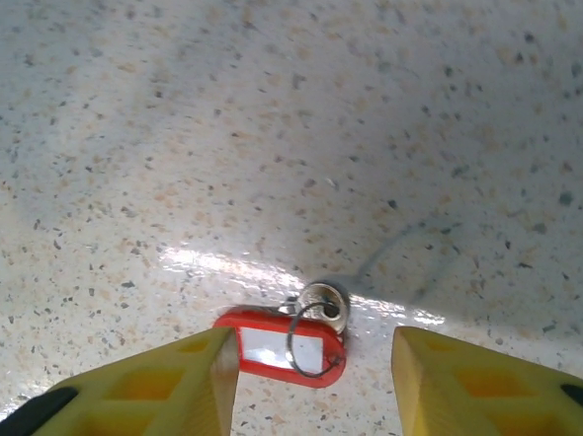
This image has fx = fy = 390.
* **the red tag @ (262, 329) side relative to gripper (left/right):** left
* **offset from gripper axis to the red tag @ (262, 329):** 17 mm left / 25 mm down
